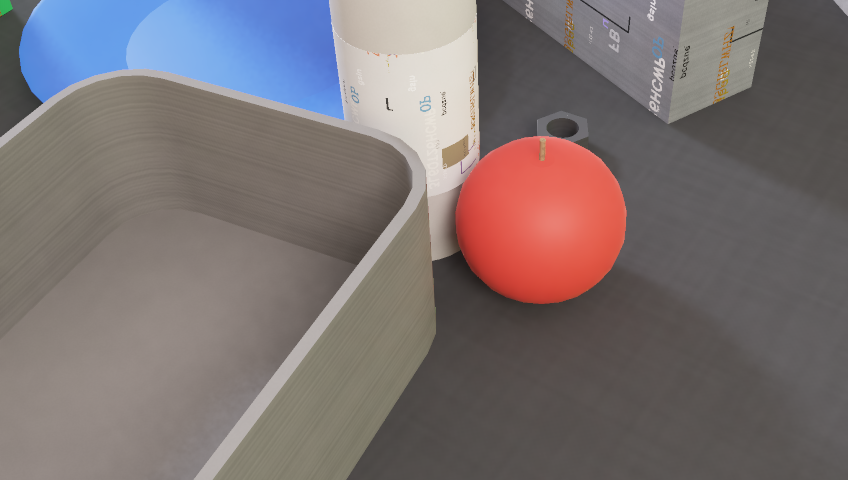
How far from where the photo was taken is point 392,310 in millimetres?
388

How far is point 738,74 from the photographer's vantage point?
550 millimetres

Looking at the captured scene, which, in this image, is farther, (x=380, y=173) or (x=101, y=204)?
(x=101, y=204)

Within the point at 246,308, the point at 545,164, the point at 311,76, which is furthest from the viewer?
the point at 311,76

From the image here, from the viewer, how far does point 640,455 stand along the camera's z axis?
0.40 metres

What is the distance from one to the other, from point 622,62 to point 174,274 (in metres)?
0.27

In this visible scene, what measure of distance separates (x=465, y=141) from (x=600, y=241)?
7.5cm

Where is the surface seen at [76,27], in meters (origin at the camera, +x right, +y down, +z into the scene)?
(-0.213, -0.130, 0.623)

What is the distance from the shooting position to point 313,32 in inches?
24.53

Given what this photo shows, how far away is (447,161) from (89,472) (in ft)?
0.64

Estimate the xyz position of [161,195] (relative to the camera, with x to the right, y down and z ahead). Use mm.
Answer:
(-130, -22, 505)

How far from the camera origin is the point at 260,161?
459mm

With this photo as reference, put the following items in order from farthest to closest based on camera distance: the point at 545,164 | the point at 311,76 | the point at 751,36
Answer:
the point at 311,76 → the point at 751,36 → the point at 545,164

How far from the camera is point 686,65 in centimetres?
52.2

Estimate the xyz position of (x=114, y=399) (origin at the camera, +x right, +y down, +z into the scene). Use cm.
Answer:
(-12.9, 6.7, 42.6)

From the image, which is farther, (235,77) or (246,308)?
(235,77)

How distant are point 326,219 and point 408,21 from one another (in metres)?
0.11

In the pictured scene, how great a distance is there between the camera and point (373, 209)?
0.44m

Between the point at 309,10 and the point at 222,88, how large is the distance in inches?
8.38

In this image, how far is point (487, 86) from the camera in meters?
0.58

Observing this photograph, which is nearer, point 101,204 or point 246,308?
point 246,308

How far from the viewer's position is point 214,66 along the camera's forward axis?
0.60 m

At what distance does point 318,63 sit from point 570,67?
147 millimetres
